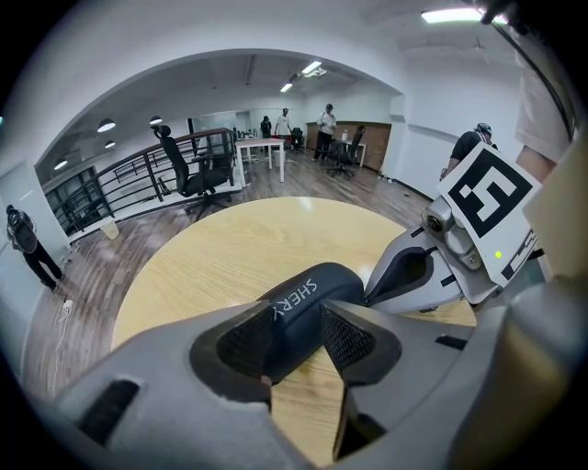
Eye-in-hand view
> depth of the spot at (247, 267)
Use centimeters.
19.7cm
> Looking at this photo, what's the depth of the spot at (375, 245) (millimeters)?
242mm
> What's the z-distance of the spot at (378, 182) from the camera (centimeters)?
286.8cm
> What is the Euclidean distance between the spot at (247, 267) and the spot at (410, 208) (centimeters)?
276.9cm
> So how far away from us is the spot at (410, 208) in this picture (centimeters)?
197.0cm
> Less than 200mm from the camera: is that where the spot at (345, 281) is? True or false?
true
